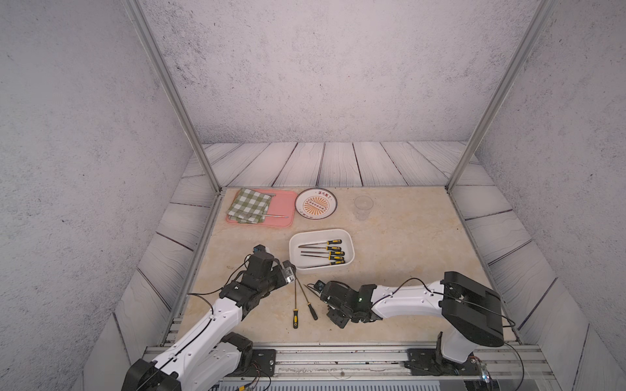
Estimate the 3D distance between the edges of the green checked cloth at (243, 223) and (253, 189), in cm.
18.5
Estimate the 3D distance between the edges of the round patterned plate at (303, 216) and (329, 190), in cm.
18.7
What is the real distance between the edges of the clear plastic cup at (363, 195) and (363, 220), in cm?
11.0
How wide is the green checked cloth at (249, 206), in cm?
17.3
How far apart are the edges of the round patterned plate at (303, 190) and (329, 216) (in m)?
0.19
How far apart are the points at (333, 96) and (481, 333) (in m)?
0.84
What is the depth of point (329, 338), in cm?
79.9
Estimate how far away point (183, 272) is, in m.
0.98
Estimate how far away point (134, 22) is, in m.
0.72
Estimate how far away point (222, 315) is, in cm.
53.1
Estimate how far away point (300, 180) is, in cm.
124.2
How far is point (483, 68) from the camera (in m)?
0.86
